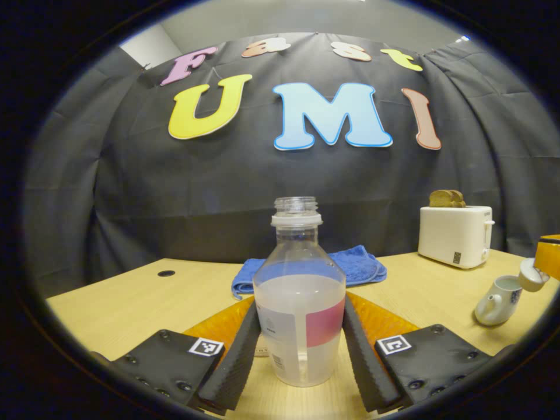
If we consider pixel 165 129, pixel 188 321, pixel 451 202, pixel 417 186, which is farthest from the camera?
pixel 165 129

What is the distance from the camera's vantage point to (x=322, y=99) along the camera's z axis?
51.1 cm

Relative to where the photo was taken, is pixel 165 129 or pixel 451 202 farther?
pixel 165 129

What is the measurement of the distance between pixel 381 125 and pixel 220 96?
59.0 centimetres

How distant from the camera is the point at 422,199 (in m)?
0.477

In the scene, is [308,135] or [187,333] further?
[308,135]

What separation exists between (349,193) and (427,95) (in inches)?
26.39

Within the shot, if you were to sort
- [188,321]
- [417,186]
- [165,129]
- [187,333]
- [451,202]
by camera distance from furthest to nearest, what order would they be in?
[165,129] > [417,186] > [451,202] > [188,321] > [187,333]

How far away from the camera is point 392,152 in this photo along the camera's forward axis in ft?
1.605

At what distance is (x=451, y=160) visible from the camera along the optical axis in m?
0.460

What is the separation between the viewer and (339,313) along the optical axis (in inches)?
3.80

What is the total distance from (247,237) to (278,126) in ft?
1.313

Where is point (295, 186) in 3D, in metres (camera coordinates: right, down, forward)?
(0.044, -0.075, 0.526)

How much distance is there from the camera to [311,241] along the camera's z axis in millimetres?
111

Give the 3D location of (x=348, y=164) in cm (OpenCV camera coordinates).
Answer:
(20.0, -15.3, 50.9)

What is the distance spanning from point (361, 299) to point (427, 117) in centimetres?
78.7

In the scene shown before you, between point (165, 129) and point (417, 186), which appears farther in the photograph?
point (165, 129)

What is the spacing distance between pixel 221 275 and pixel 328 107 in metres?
0.663

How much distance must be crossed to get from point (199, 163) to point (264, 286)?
569mm

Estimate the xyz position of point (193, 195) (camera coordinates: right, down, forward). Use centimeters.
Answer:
(-28.1, -5.5, 56.1)

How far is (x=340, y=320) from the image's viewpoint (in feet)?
0.323

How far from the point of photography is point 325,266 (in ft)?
0.341

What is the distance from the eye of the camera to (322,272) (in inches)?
3.96
